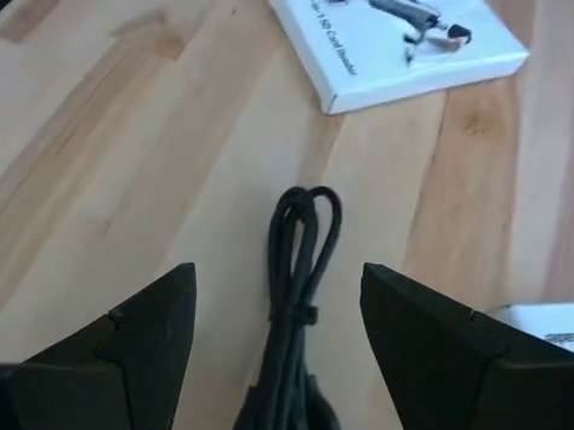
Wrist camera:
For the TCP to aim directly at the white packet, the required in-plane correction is 2.5 inches to the right and 2.7 inches up.
